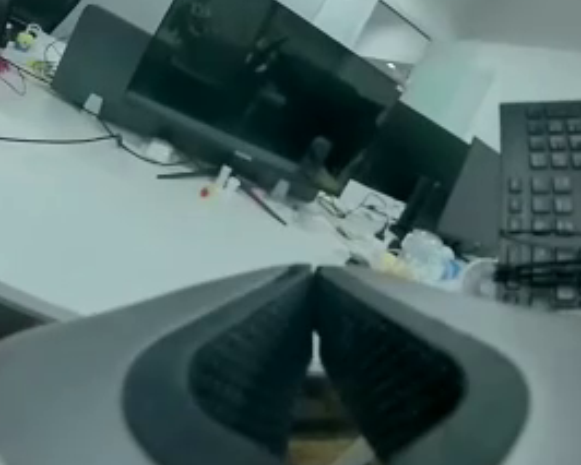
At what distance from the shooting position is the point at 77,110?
70.6 cm

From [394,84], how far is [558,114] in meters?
0.599

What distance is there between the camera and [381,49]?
3187 mm

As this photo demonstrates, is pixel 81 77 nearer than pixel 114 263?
No

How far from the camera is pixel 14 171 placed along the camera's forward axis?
0.432 m

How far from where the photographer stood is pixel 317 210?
1061 millimetres

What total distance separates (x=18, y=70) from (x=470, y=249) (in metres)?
1.632

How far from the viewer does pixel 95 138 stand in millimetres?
656

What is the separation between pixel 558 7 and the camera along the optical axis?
83.79 inches

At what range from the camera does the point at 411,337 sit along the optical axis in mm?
77

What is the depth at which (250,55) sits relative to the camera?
642 millimetres

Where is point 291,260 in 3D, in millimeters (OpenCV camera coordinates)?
(2, 59, 707)

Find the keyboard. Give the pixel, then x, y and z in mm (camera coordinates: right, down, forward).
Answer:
(575, 180), at (247, -25, 233)

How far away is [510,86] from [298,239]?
118.19 inches

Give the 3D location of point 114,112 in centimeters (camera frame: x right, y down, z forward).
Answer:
(-45.2, -27.3, 74.5)

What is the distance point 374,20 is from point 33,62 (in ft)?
11.044

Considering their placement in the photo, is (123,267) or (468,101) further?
(468,101)

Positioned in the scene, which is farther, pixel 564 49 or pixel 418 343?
pixel 564 49
